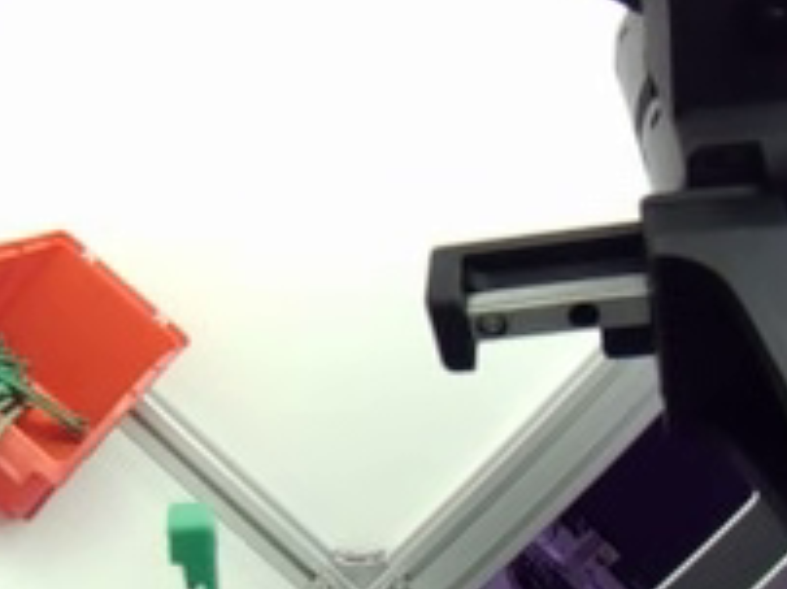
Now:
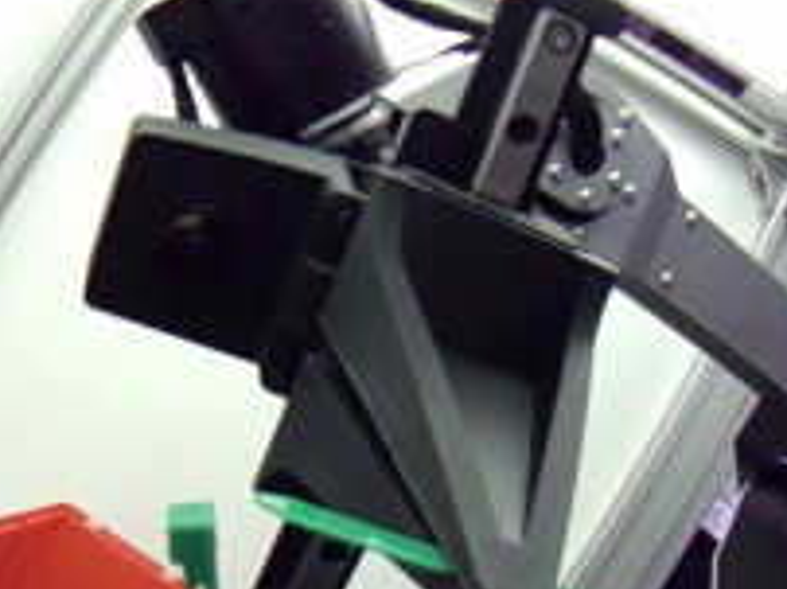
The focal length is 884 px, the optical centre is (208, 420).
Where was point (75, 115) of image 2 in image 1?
out of view
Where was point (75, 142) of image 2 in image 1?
out of view
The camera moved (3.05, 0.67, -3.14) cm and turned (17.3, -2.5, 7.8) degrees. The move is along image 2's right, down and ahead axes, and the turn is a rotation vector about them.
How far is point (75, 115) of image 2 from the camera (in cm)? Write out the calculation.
Match in image 1: out of view, so can't triangulate
Depth ≈ 89.6 cm
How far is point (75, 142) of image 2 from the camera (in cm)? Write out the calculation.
Match in image 1: out of view, so can't triangulate
Depth ≈ 89.5 cm
